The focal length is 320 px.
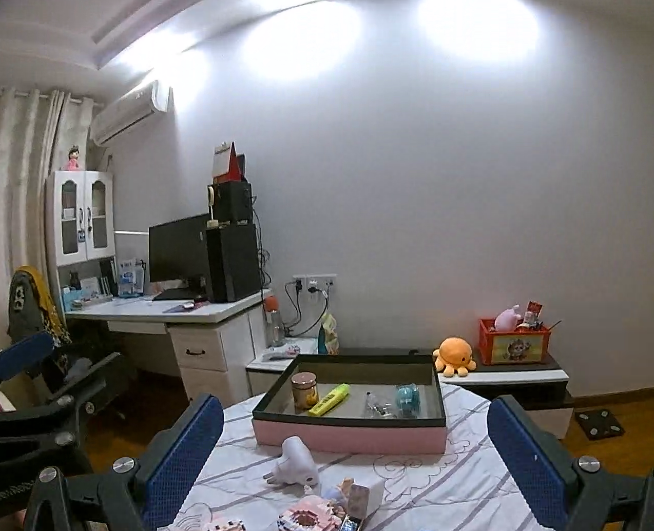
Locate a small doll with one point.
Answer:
[72,158]

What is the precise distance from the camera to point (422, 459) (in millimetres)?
346

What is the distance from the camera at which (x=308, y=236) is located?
1645 millimetres

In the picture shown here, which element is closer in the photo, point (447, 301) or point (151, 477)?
point (151, 477)

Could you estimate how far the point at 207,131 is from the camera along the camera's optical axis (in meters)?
1.781

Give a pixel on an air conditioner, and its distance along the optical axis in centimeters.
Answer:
[129, 116], 183.8 centimeters

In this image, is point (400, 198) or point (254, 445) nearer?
point (254, 445)

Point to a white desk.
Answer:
(176, 318)

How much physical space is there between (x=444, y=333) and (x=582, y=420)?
0.960 metres

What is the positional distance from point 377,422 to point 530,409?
3.495ft

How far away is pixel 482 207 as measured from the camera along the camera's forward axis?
4.520 feet

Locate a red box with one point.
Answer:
(515, 341)

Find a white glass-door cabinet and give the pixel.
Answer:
(81, 216)

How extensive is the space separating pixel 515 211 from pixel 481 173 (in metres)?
0.247

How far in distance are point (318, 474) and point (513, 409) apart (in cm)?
32.9

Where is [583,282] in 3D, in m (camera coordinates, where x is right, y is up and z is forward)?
(1.317, -0.038, 1.239)

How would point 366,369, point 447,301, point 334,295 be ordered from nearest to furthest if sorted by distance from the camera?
point 366,369 → point 447,301 → point 334,295

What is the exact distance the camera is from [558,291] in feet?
4.230

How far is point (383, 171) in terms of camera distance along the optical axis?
1.501 meters

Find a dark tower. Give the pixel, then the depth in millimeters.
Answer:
[234, 262], 1476 millimeters

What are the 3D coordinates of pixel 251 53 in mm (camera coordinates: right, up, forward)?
(-498, 1368, 1647)

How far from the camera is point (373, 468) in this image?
34.4 cm

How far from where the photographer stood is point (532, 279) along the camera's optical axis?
1331 millimetres
